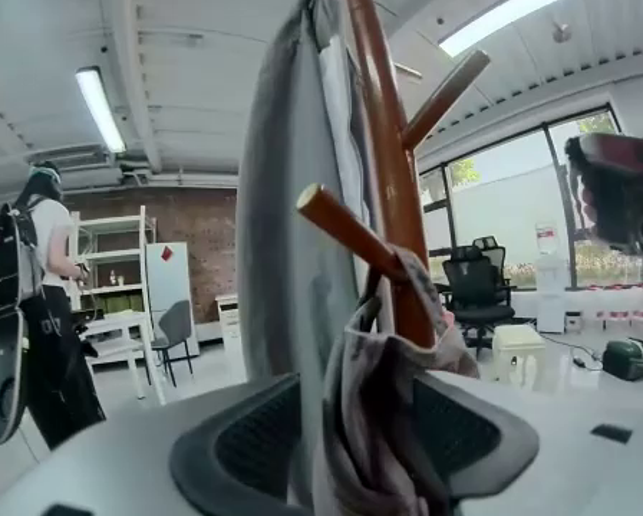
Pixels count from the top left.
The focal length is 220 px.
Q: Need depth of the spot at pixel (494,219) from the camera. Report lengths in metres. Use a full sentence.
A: The depth of the spot at pixel (494,219) is 2.565 metres.
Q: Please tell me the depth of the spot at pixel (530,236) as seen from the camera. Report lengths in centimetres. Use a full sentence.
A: The estimated depth of the spot at pixel (530,236) from the camera is 208.4 centimetres.
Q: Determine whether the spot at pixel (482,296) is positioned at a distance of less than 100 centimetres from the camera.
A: No.
